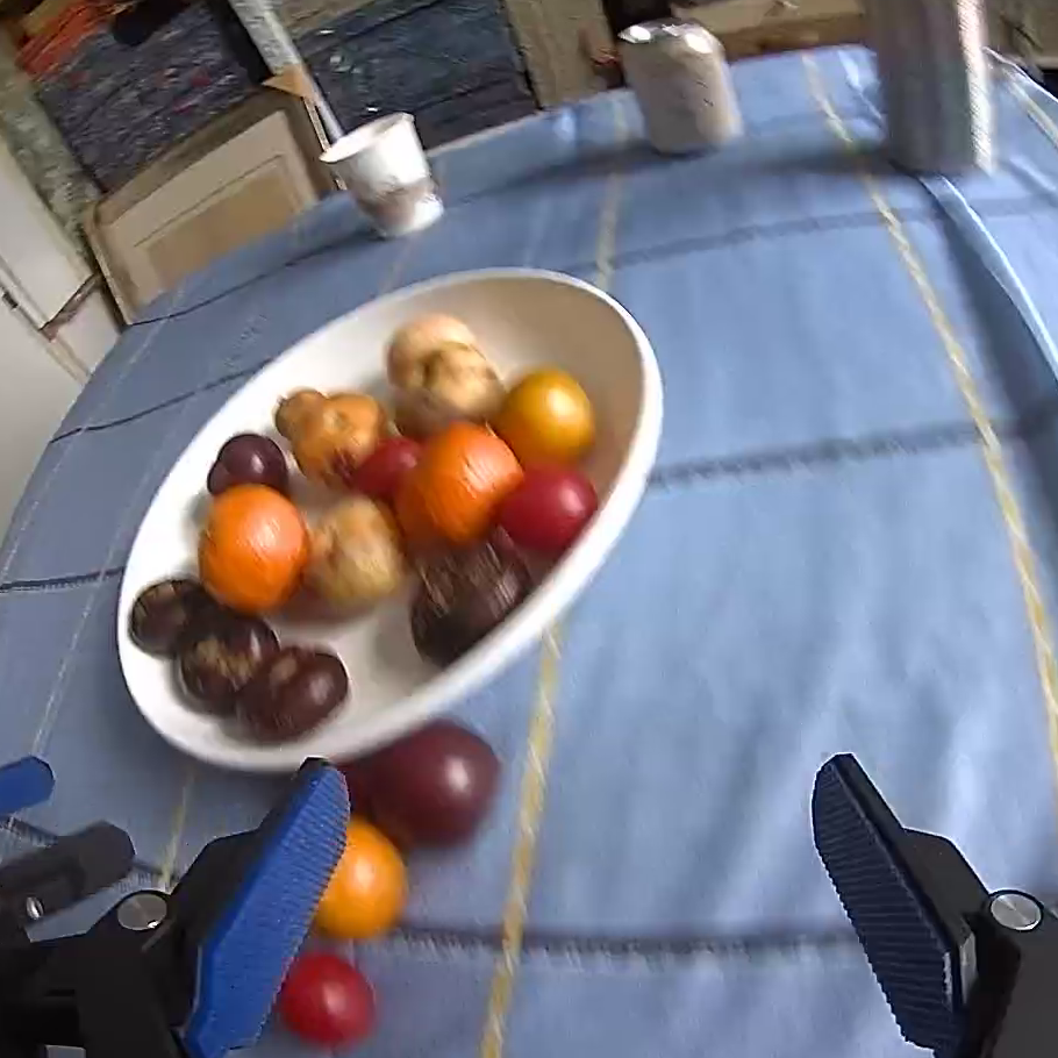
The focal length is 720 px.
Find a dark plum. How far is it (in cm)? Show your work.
Location: (435, 786)
Edge pixels: (406, 736), (453, 849)
Apparent span = sqrt((453 - 406)^2 + (849 - 736)^2) = 122 px
Real span ≈ 3.5 cm
Depth = focal length * real span / apparent span = 720 * 3.5 / 122 = 20.7 cm
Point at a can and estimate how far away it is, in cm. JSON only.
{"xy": [677, 83], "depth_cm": 37.3}
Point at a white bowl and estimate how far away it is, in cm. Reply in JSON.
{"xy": [580, 333], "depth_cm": 29.4}
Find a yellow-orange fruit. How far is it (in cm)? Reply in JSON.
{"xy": [359, 879], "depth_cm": 18.3}
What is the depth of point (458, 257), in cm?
43.3
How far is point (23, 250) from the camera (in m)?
1.080
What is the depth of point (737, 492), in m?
0.250
